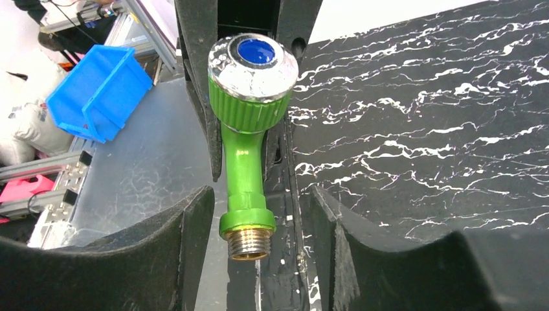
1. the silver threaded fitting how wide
0.8 in.
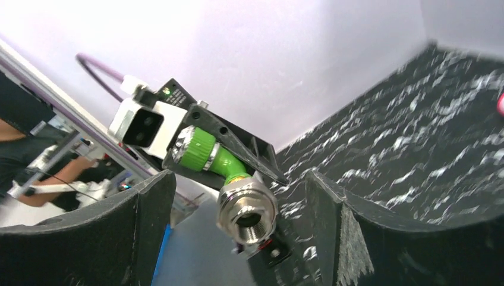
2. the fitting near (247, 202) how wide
1.5 in.
